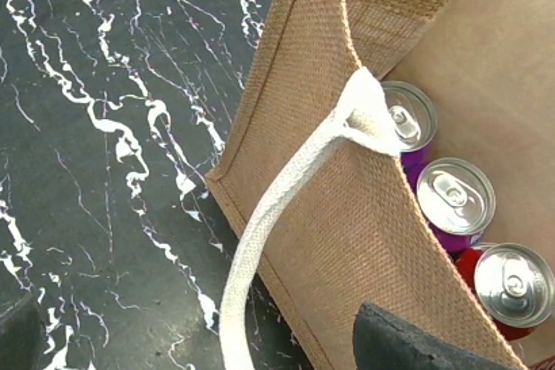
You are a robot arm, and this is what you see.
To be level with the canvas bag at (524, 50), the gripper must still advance 0.193 meters.
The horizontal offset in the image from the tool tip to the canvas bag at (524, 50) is 0.182 meters to the right.
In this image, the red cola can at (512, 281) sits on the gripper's right.
